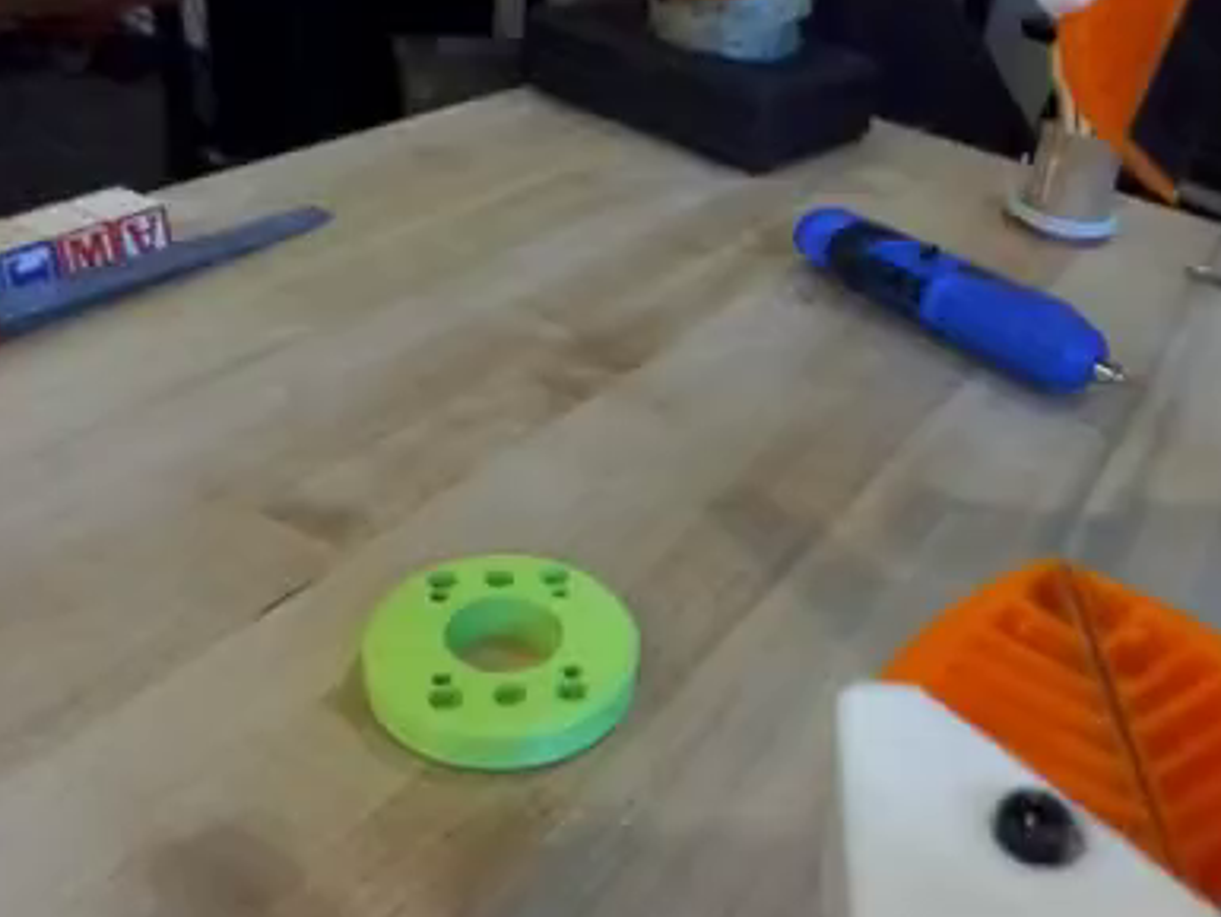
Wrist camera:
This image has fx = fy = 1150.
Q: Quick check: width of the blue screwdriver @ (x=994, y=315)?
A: 4.2 cm
